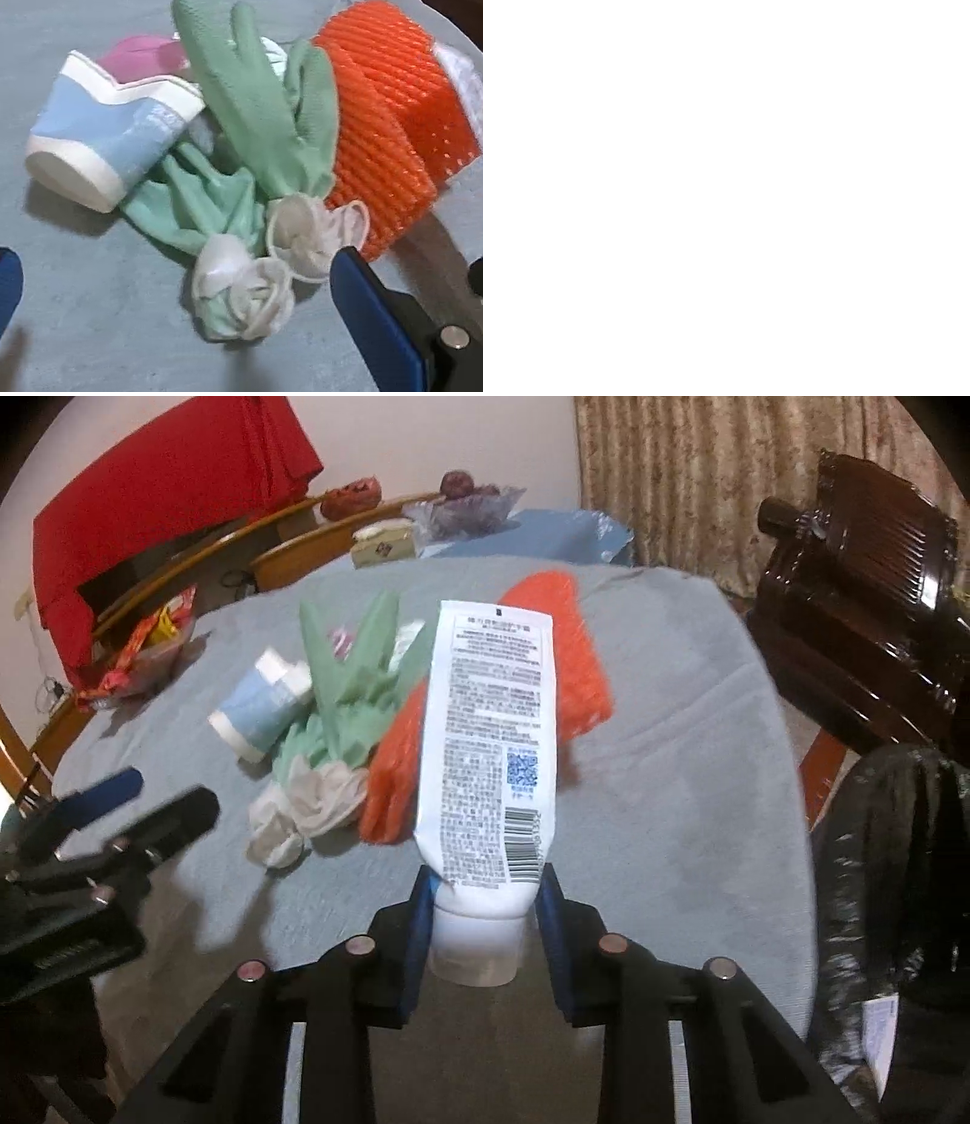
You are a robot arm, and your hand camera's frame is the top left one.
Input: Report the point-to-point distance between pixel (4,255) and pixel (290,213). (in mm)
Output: Looks like 121 millimetres.
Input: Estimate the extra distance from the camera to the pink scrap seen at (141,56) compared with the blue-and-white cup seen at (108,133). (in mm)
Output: 60 millimetres behind.
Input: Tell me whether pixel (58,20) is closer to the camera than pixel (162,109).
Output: no
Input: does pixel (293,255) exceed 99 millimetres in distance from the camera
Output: yes
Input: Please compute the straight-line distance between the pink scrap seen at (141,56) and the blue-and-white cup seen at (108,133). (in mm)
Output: Roughly 83 millimetres in a straight line.
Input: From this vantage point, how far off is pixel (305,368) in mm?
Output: It's 167 millimetres away.
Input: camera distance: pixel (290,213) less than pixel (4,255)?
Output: no
